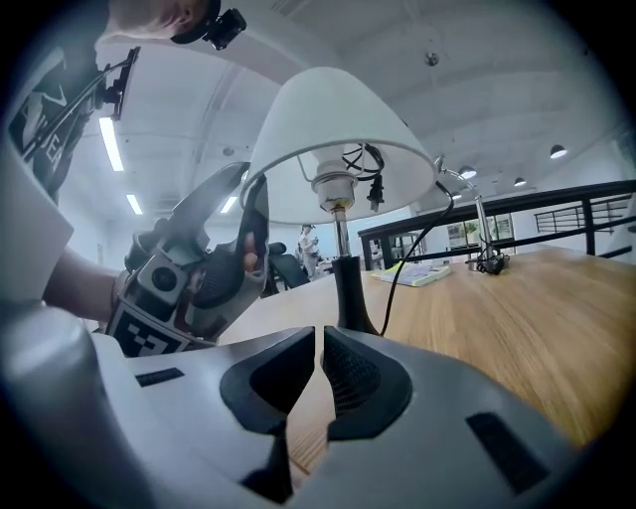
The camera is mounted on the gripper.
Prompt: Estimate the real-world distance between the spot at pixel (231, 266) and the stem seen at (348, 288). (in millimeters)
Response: 122

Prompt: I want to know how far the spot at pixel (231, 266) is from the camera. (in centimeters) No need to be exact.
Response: 10

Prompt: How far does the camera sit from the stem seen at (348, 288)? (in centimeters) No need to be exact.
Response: 17

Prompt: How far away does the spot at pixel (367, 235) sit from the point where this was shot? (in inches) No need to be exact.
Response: 40

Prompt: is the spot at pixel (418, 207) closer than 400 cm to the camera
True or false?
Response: false

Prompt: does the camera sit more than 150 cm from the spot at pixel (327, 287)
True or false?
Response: false

